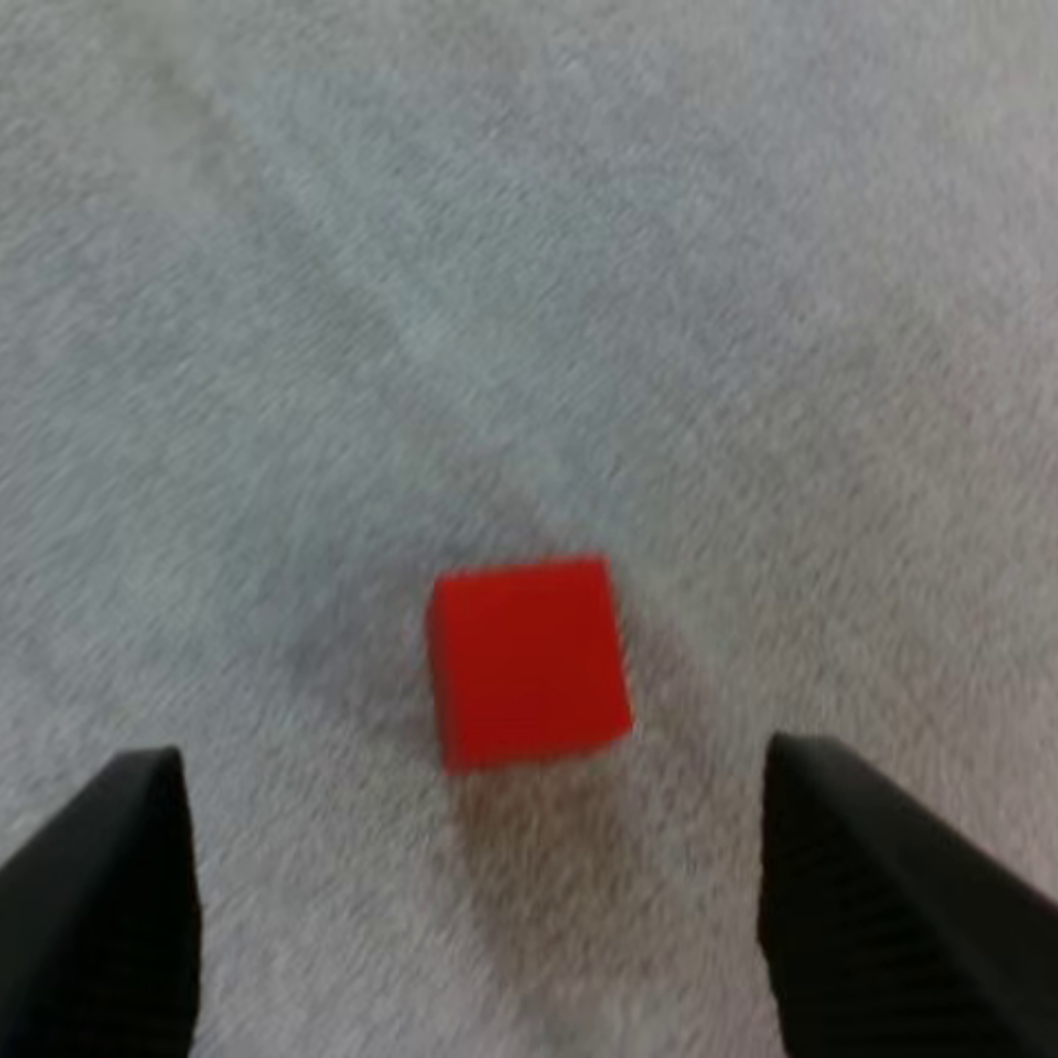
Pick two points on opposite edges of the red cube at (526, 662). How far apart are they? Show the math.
Physical size: about 4.0 cm
Opposite edges: (513, 564), (541, 761)
Size in pixels = sqrt((541 - 513)^2 + (761 - 564)^2) = 199 px
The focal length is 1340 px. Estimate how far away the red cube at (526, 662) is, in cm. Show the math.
Distance = focal length * physical size / size in pixels = 1340 * 4.0 / 199 = 26.9 cm
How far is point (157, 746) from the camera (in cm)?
29.2
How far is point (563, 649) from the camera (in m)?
0.27
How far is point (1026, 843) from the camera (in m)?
0.31
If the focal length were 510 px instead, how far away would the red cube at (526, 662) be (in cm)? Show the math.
Distance = focal length * physical size / size in pixels = 510 * 4.0 / 199 = 10.3 cm
